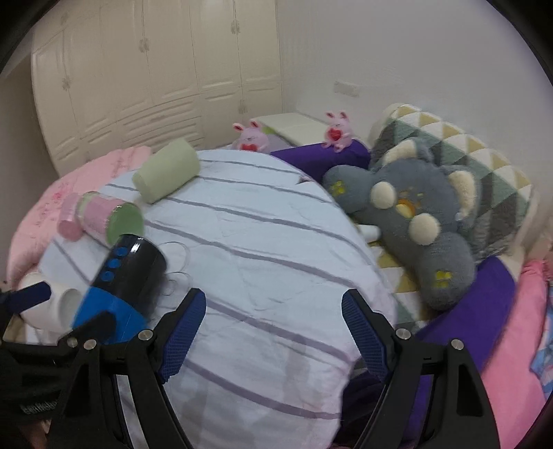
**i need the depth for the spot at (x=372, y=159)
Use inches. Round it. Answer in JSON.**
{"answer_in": 31}

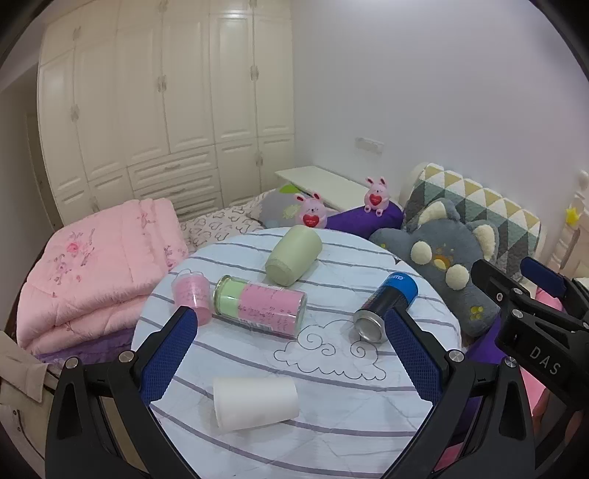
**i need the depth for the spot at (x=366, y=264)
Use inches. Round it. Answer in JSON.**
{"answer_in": 18}

